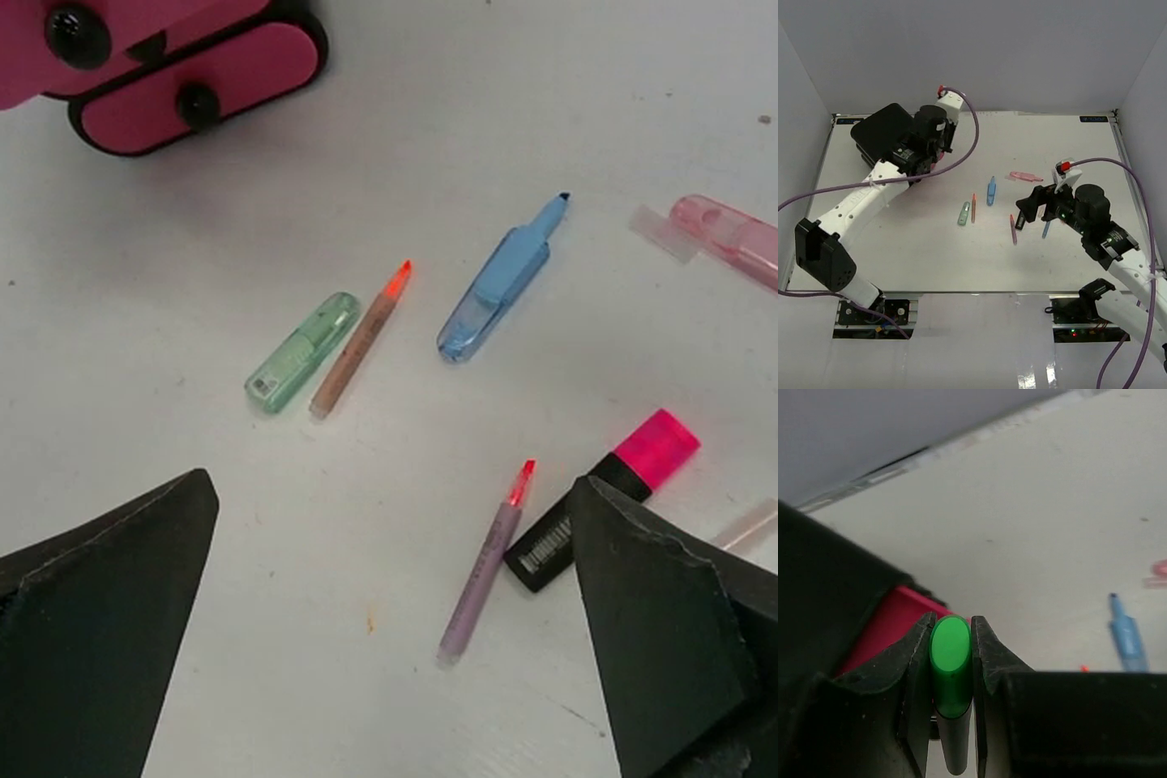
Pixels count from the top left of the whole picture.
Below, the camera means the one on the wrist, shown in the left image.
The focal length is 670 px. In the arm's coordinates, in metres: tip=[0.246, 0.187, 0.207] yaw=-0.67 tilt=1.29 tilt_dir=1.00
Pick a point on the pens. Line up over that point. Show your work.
Pens: pixel (481, 586)
Where the gripper would land: (529, 596)
Gap right in the picture ≈ -0.022 m
Gap up in the picture ≈ 0.005 m
Picture right, in the arm's axes = (cos(yaw), sin(yaw)) = (cos(-0.67), sin(-0.67)) = (0.784, -0.621)
Picture up, in the arm's axes = (-sin(yaw), cos(yaw)) = (0.621, 0.784)
Move = gap right * picture right + gap up * picture up = -0.022 * (0.784, -0.621) + 0.005 * (0.621, 0.784) = (-0.014, 0.018) m
Goal = tip + move = (0.246, 0.187) + (-0.014, 0.018) = (0.232, 0.205) m
Distance to move = sqrt((-0.014)^2 + 0.018^2) = 0.023 m
Lined up before moving (within 0.02 m)? 0.023 >= 0.02, so no
